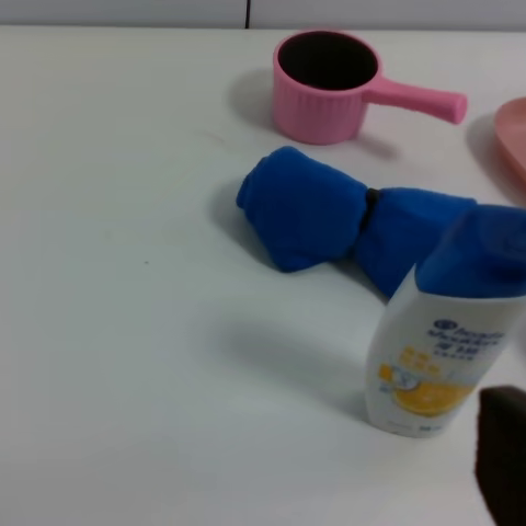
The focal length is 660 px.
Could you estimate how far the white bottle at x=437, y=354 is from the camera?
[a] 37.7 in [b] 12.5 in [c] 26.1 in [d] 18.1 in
b
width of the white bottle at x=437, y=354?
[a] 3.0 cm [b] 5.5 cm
b
